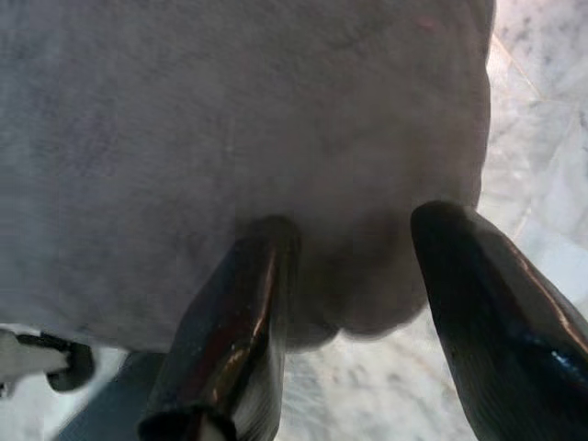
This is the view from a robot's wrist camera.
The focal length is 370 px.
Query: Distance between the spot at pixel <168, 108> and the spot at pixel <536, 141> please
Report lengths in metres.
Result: About 0.754 meters.
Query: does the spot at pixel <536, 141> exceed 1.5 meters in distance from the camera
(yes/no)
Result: No.
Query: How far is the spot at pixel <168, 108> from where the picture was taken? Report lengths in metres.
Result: The spot at pixel <168, 108> sits about 0.101 meters away.
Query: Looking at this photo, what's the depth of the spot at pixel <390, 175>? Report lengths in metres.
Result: Close to 0.112 meters.
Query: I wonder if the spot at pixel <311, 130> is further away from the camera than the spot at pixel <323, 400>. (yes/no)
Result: No.
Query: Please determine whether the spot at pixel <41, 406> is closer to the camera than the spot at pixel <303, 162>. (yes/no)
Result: No.
